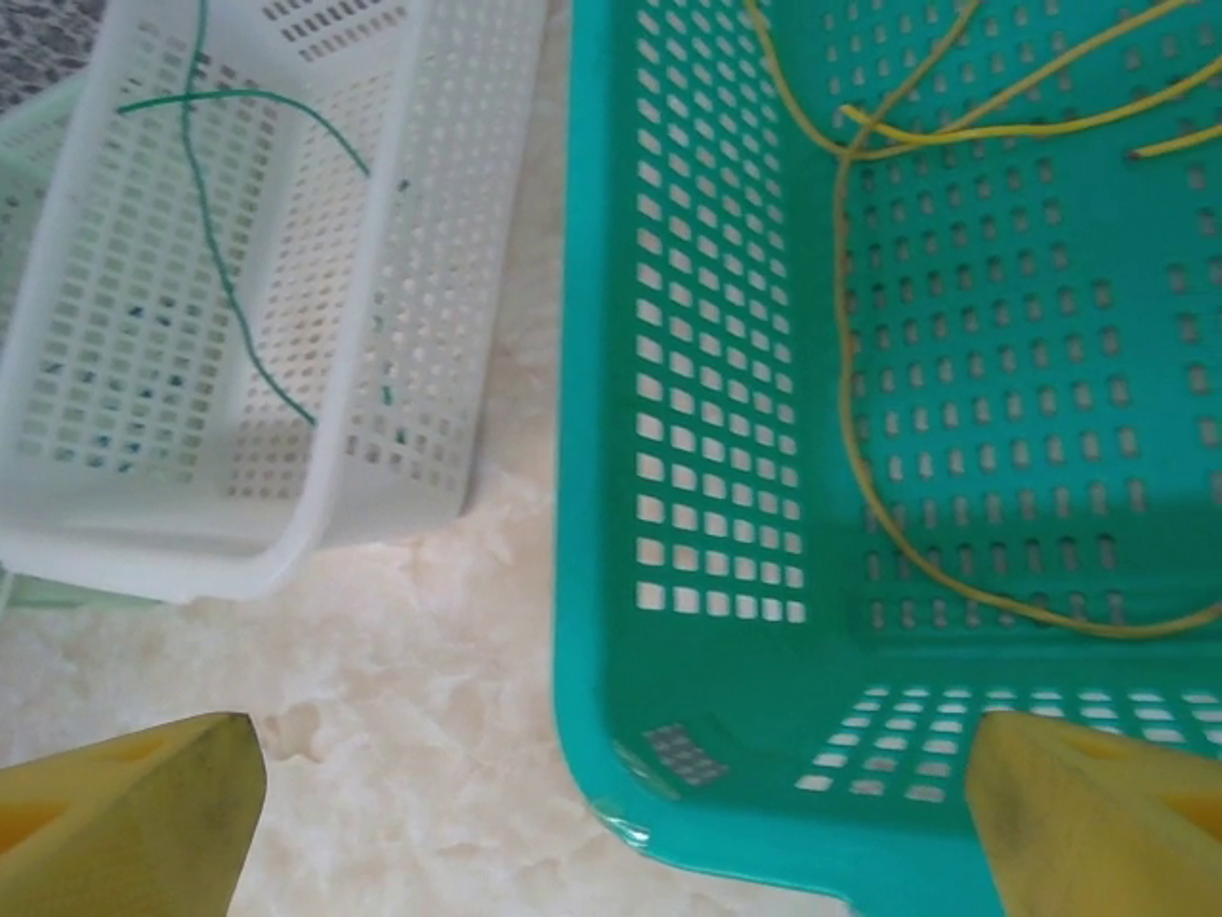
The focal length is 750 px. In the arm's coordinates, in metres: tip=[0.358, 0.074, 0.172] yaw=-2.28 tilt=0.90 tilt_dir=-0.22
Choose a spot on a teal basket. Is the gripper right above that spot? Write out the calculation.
Teal basket: pixel (631, 575)
Spot straight below the gripper: (829, 730)
Error right in the image ≈ -0.034 m
Error up in the image ≈ 0.034 m
Image right, in the arm's axes = (cos(yaw), sin(yaw)) = (cos(-2.28), sin(-2.28)) = (-0.651, -0.759)
Image up, in the arm's axes = (-sin(yaw), cos(yaw)) = (0.759, -0.651)
Move = error right × image right + error up × image up = -0.034 × (-0.651, -0.759) + 0.034 × (0.759, -0.651) = (0.048, 0.004) m
New position = tip + move = (0.358, 0.074) + (0.048, 0.004) = (0.406, 0.078) m
Length of the move = √(0.048² + 0.004²) = 0.048 m
Lined up (within 0.02 m)? 0.048 ≥ 0.02, so no
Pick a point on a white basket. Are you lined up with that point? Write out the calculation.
White basket: pixel (193, 554)
Spot straight below the gripper: (829, 730)
Error right in the image ≈ -0.197 m
Error up in the image ≈ 0.056 m
Image right, in the arm's axes = (cos(yaw), sin(yaw)) = (cos(-2.28), sin(-2.28)) = (-0.651, -0.759)
Image up, in the arm's axes = (-sin(yaw), cos(yaw)) = (0.759, -0.651)
Move = error right × image right + error up × image up = -0.197 × (-0.651, -0.759) + 0.056 × (0.759, -0.651) = (0.171, 0.113) m
New position = tip + move = (0.358, 0.074) + (0.171, 0.113) = (0.529, 0.187) m
Length of the move = √(0.171² + 0.113²) = 0.205 m
Lined up (within 0.02 m)? 0.205 ≥ 0.02, so no
